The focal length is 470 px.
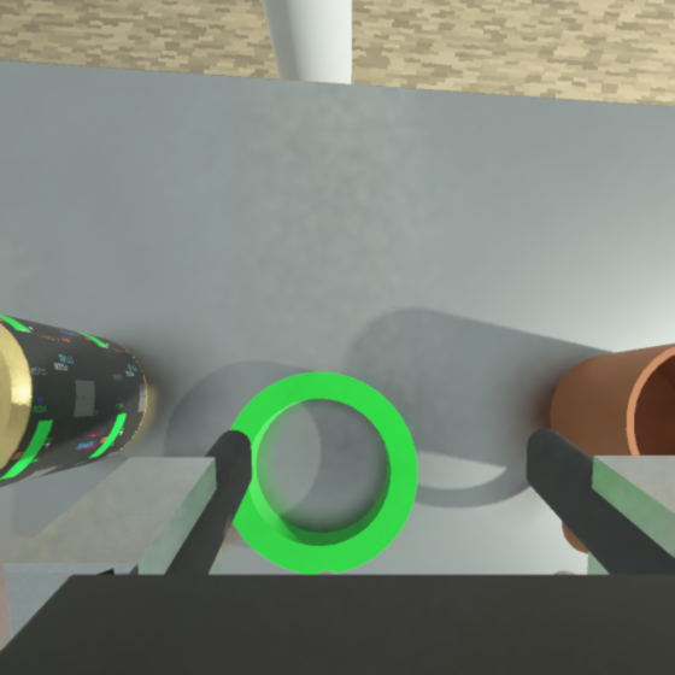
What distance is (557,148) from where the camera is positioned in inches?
11.50

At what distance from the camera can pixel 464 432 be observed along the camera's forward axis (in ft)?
0.895

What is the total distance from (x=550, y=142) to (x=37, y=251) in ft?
1.064

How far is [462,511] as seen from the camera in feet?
0.877

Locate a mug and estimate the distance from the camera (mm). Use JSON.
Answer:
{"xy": [609, 406], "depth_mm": 213}

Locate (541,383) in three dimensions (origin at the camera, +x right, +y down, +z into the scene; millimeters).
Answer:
(119, 27, 275)

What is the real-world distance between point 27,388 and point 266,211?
0.551 ft

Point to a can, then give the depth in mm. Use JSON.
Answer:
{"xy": [63, 399], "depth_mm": 194}

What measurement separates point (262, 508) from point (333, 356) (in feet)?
0.306

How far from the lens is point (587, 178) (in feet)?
0.949

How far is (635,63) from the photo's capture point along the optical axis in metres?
1.300

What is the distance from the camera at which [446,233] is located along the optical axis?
0.287 meters

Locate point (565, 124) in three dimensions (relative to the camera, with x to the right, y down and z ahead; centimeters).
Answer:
(14.2, -13.3, 29.4)

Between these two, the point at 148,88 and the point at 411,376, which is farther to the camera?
the point at 148,88

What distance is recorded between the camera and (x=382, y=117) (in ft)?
0.976

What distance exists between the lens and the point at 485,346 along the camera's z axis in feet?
0.913

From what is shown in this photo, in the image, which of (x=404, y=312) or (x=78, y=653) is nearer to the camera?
(x=78, y=653)

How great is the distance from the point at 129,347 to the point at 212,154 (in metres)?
0.130
